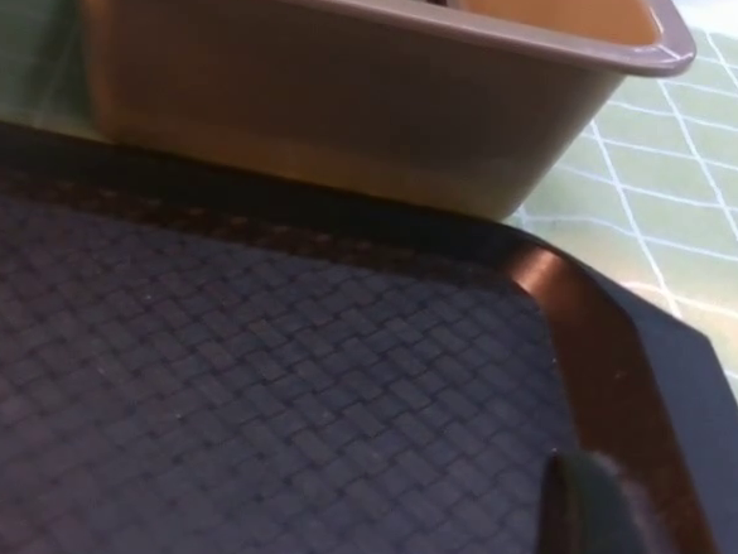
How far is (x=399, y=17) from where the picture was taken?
331 mm

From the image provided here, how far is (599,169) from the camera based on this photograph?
0.460 m

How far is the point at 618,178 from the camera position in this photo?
457 millimetres

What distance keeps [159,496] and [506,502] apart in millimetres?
89

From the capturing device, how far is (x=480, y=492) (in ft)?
0.990

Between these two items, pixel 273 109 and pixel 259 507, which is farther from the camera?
pixel 273 109

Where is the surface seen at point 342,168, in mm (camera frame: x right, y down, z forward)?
(-9, -37, 393)

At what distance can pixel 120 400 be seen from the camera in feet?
0.988

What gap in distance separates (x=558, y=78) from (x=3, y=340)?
18.2 centimetres

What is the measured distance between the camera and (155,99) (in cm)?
37.3

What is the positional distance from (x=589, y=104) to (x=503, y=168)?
39 mm

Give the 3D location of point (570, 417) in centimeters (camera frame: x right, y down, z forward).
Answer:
(5.7, 4.0, 33.2)

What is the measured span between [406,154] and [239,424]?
0.407 ft

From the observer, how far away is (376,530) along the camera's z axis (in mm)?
286

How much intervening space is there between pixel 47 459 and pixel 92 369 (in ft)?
0.112

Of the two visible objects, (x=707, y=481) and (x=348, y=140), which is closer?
(x=707, y=481)

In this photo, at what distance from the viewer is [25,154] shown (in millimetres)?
364

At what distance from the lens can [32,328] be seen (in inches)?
12.37

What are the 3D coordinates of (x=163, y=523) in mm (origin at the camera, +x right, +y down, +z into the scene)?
(-49, 59, 274)

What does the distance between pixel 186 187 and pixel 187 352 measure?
0.071 m
